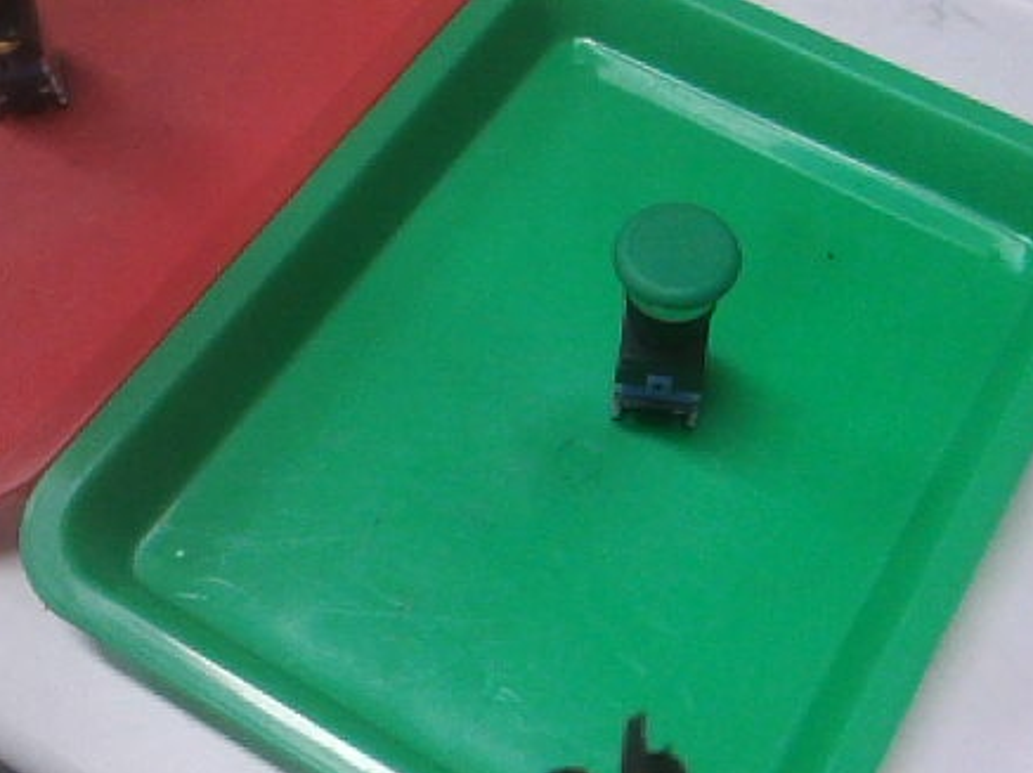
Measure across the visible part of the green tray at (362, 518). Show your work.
Real size ≈ 25.7 cm
Edge pixels: (247, 255), (956, 602)
Apparent size = √((956 − 247)² + (602 − 255)²) = 789 px
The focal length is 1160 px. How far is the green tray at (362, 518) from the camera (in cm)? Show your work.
Distance from the camera = focal length × real size ÷ apparent size = 1160 × 25.7 ÷ 789 = 37.8 cm
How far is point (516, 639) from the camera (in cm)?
36.9
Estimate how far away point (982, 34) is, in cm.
49.2
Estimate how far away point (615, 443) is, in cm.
40.1
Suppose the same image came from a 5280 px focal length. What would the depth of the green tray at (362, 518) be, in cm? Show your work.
Distance from the camera = focal length × real size ÷ apparent size = 5280 × 25.7 ÷ 789 = 172.0 cm
